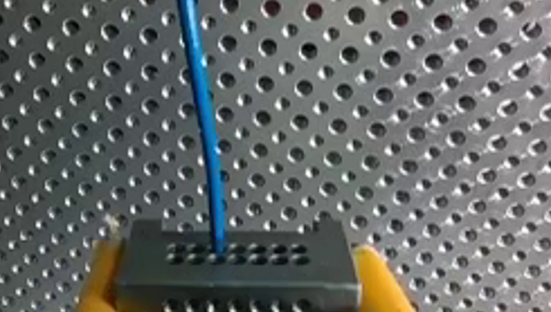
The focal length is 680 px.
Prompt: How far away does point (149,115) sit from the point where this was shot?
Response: 14.3 inches.

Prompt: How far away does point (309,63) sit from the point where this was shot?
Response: 13.4 inches.

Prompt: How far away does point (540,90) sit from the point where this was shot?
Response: 13.5 inches.

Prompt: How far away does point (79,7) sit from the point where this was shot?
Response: 13.1 inches.

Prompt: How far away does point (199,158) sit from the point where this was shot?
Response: 14.8 inches.

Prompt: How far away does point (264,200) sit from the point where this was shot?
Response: 15.2 inches.

